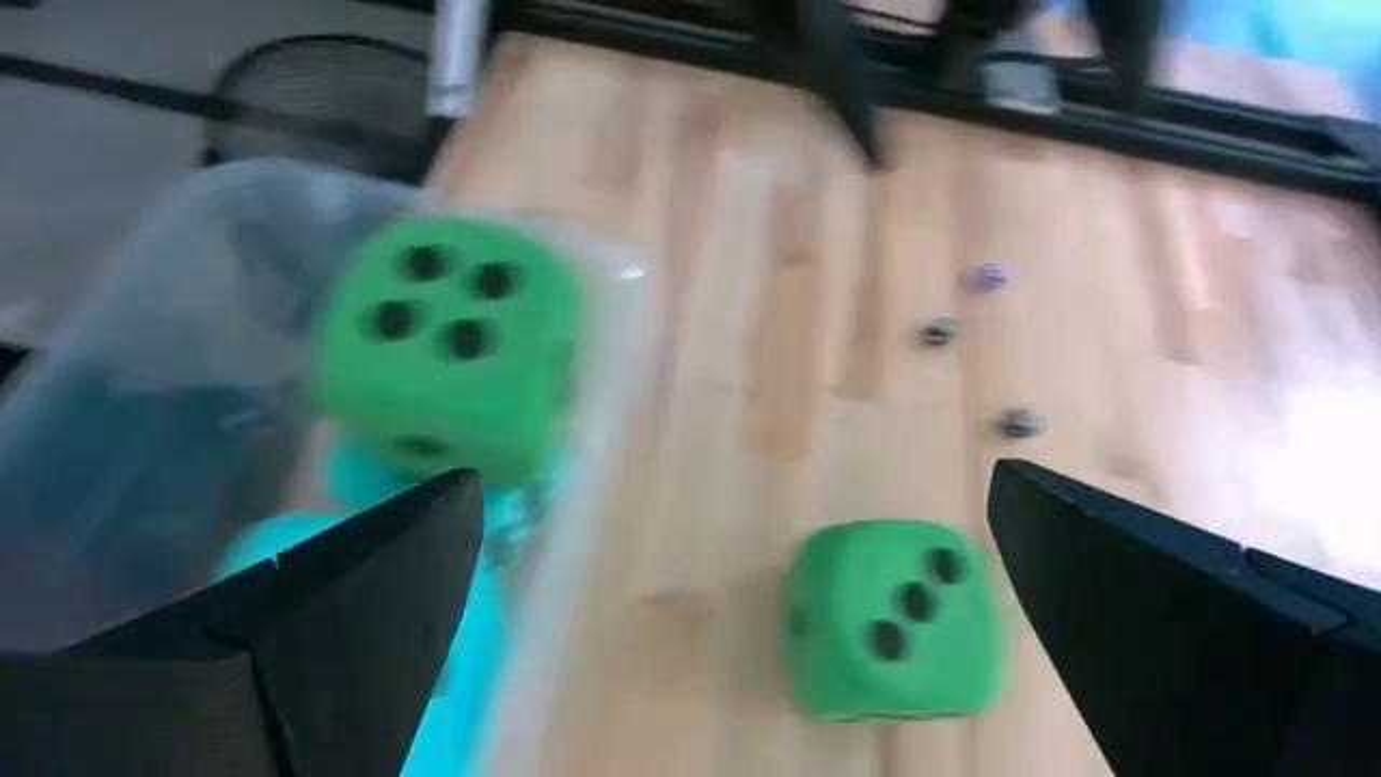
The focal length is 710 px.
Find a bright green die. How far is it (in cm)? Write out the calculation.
Location: (894, 626)
Edges: (887, 520), (897, 718)
Apparent span = sqrt((897 - 887)**2 + (718 - 520)**2) = 198 px
Physical span ~ 7.9 cm
Depth = focal length * physical span / apparent span = 710 * 7.9 / 198 = 28.3 cm
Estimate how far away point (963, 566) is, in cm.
30.1
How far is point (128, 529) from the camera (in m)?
0.26
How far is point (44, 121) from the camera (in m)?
1.51
